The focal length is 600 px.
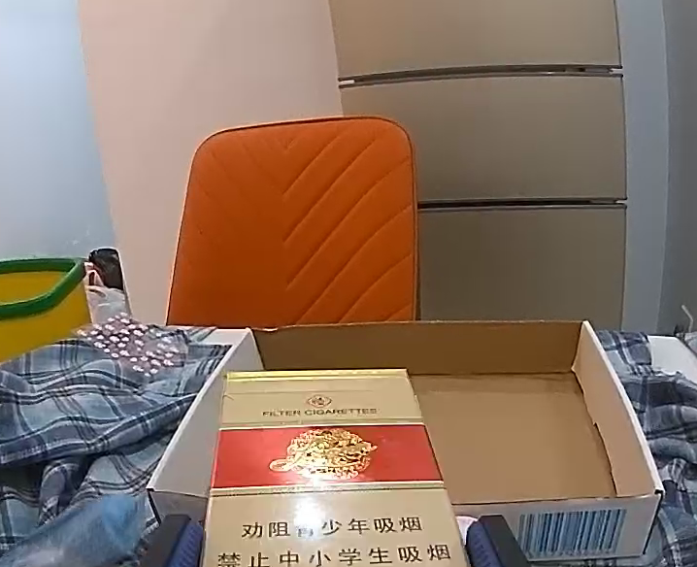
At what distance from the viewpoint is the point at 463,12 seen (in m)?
0.97

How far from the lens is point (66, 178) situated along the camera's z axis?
3183 mm

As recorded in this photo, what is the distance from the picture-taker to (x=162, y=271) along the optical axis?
189.5 cm

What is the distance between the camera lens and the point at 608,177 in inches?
39.88

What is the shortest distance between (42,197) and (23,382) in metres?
3.10

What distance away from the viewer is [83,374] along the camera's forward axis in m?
0.41

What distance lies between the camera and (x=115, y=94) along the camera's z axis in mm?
1711

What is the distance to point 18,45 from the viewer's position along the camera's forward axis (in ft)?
9.14

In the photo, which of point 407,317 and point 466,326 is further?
point 407,317

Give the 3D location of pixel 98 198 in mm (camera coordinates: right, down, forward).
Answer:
(-1504, -552, 3387)

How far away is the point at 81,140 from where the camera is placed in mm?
3252

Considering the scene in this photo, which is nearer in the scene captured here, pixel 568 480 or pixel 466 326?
pixel 568 480

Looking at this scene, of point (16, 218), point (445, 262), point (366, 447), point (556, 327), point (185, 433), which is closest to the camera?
point (366, 447)

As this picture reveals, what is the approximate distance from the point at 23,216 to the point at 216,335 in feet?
9.74

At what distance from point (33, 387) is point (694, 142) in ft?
4.58

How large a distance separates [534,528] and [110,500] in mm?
196

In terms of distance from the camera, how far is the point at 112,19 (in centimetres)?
163.0

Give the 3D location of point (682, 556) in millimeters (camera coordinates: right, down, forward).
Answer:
(156, 119, 221)

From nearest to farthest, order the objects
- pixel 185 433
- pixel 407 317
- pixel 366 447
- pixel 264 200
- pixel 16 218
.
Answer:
1. pixel 366 447
2. pixel 185 433
3. pixel 407 317
4. pixel 264 200
5. pixel 16 218

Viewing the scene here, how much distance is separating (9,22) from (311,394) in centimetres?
348.7

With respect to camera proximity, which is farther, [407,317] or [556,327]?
[407,317]

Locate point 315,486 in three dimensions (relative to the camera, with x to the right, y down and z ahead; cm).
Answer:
(-0.8, 4.6, 13.0)

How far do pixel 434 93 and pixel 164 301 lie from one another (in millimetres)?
1246
